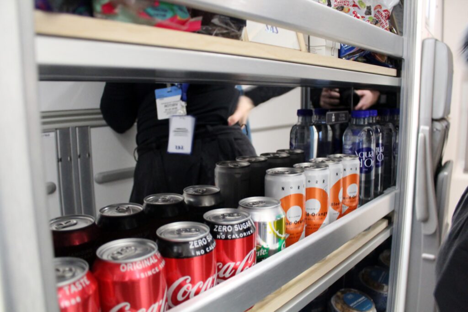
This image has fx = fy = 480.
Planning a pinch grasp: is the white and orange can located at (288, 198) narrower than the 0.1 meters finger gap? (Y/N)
Y
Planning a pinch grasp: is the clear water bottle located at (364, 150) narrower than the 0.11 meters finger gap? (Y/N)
Y
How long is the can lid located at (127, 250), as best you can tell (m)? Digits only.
0.062
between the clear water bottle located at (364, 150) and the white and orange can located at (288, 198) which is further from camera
clear water bottle
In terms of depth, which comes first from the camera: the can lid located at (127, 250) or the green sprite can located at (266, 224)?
can lid
